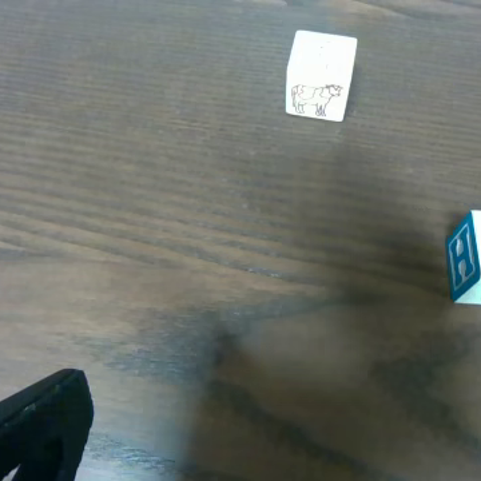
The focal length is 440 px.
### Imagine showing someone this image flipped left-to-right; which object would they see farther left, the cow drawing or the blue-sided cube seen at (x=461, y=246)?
the blue-sided cube

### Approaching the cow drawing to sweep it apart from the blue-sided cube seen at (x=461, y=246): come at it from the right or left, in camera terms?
right

